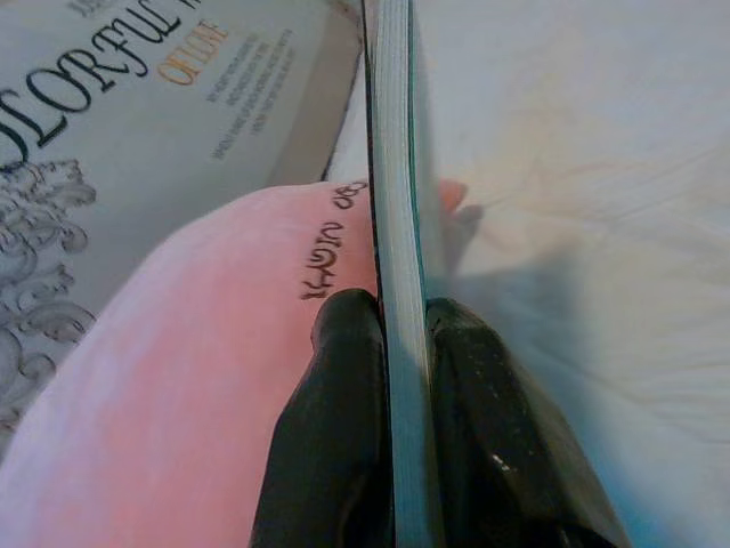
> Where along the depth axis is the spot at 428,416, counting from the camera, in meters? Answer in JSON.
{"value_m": 0.076}
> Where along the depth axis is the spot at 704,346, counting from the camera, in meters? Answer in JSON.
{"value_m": 0.191}
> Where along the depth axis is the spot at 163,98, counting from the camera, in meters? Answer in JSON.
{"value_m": 0.523}
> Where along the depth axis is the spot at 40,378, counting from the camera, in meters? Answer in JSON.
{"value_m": 0.335}
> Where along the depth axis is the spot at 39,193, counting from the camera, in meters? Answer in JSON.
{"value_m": 0.394}
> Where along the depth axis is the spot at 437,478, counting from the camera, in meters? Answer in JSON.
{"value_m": 0.073}
